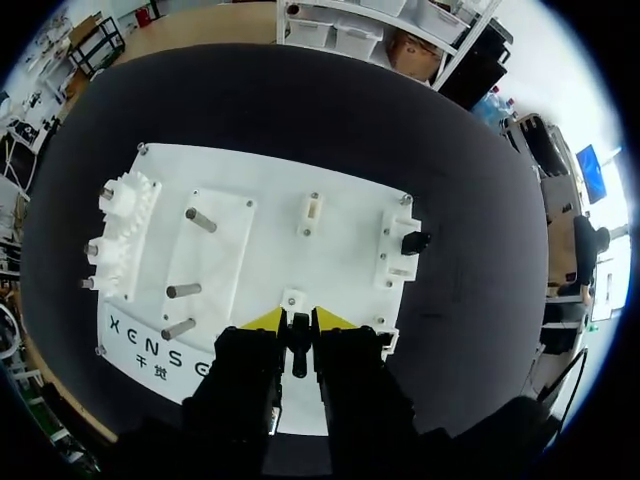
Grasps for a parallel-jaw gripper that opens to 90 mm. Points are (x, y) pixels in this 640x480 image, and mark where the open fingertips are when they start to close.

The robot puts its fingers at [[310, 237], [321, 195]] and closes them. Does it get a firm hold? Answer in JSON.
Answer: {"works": true}

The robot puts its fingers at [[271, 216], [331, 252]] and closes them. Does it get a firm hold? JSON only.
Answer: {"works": false, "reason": "slips"}

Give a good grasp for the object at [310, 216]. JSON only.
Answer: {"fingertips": [[288, 212], [331, 217]]}

